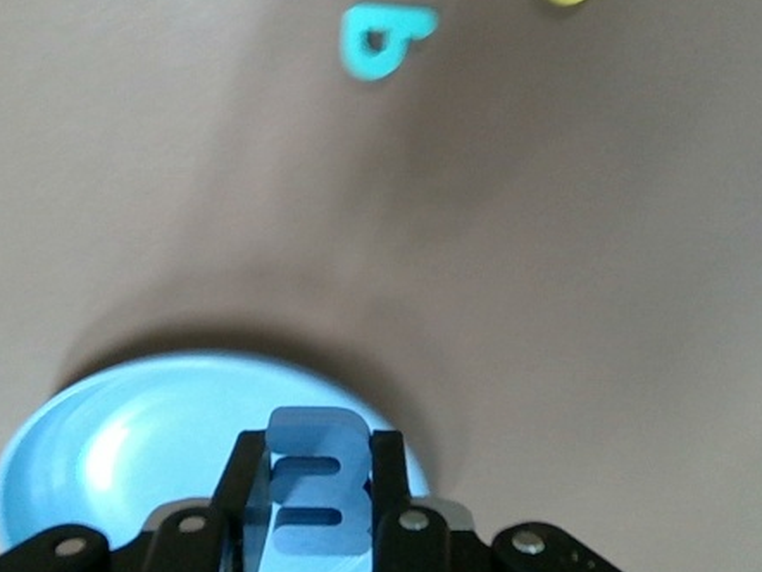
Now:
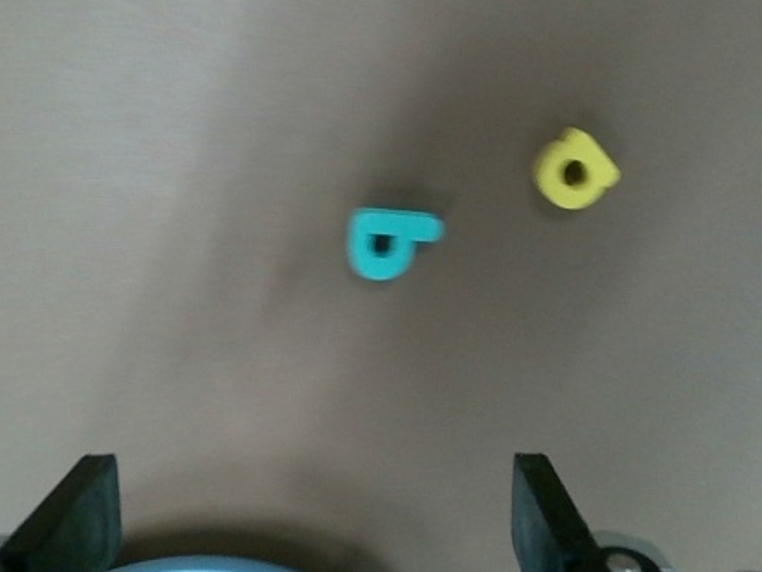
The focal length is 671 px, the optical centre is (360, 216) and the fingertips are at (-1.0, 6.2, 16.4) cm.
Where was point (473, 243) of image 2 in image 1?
[467, 40]
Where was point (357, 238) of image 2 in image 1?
[350, 36]
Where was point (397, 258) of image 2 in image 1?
[389, 56]
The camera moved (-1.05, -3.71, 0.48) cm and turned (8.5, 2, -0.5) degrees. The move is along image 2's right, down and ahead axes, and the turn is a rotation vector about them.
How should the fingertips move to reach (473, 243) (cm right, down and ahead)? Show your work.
In image 1: (467, 40)
Lens distortion: small
Corrected for the turn = (467, 40) rotated by (-8.5, -2, 0.5) degrees = (442, 145)
Disparity in y = 145 - 243 = -98 px
Pixels from centre = 145 - 216 = -71 px
Depth = (focal length × move down - pixels from centre × move ahead) / disparity = (671 × (-3.71) - (-71) × 0.48) / (-98) = (-2489.41 - (-34.08)) / (-98) = -2455.33 / (-98) = 25.1 cm
Right of the camera = (x - centre x) × depth / focal length = (473 - 360) × 25.1 / 671 = 4.2 cm
Down from the camera = (y - centre y) × depth / focal length = (243 - 216) × 25.1 / 671 = 1.0 cm
Offset = (right, down, depth) - fingertips = (4.2, 1.0, 25.1) - (-1.0, 6.2, 16.4) = (5.2, -5.2, 8.7) cm
Between the fingers? no
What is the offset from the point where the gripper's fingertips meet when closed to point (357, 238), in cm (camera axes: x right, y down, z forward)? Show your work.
In image 1: (350, 36)
Lens distortion: small
Corrected for the turn = (350, 36) rotated by (-8.5, -2, 0.5) degrees = (328, 139)
Disparity in y = 139 - 238 = -99 px
Pixels from centre = 139 - 216 = -77 px
Depth = (focal length × move down - pixels from centre × move ahead) / disparity = (671 × (-3.71) - (-77) × 0.48) / (-99) = (-2489.41 - (-36.96)) / (-99) = -2452.45 / (-99) = 24.8 cm
Right of the camera = (x - centre x) × depth / focal length = (357 - 360) × 24.8 / 671 = -0.1 cm
Down from the camera = (y - centre y) × depth / focal length = (238 - 216) × 24.8 / 671 = 0.8 cm
Offset = (right, down, depth) - fingertips = (-0.1, 0.8, 24.8) - (-1.0, 6.2, 16.4) = (0.9, -5.4, 8.4) cm
Between the fingers? no
